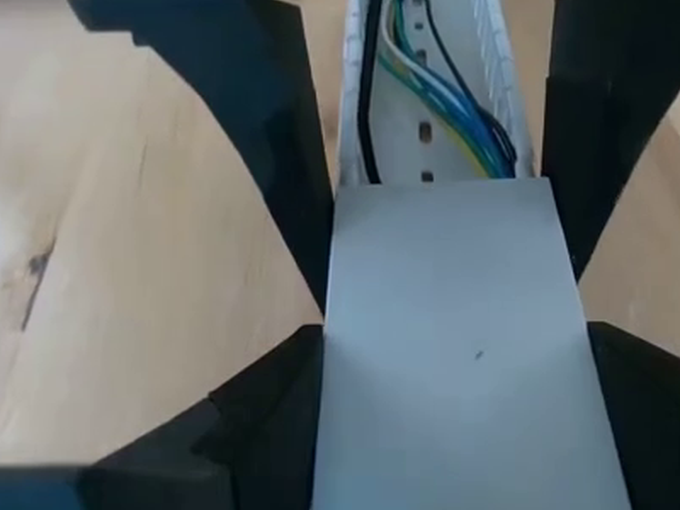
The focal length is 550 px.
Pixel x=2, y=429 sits 17 centimeters from the camera.
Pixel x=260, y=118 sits 10 centimeters from the camera.
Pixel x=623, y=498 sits 8 centimeters from the camera.
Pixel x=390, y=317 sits 10 centimeters from the camera.
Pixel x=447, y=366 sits 10 centimeters from the camera.
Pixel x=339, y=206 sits 12 centimeters from the camera.
